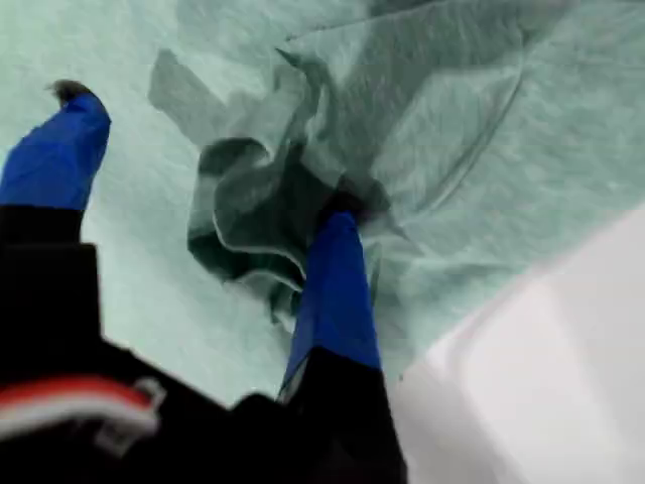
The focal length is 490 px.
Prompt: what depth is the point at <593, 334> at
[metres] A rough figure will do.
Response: 0.17 m

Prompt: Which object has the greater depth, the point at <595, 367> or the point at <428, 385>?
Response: the point at <428, 385>

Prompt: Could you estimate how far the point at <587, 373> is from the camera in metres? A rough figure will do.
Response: 0.18 m

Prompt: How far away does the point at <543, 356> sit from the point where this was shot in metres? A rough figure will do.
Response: 0.18 m

